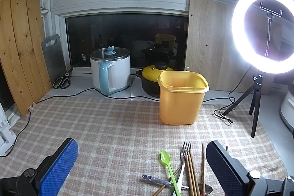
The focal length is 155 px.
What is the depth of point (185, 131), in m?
0.454
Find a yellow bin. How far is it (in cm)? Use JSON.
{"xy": [180, 101], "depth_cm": 41.8}
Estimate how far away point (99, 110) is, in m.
0.528
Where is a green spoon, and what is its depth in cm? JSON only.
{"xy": [172, 179], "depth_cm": 30.8}
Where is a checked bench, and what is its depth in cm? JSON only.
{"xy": [114, 134], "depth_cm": 44.0}
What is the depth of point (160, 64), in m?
0.597
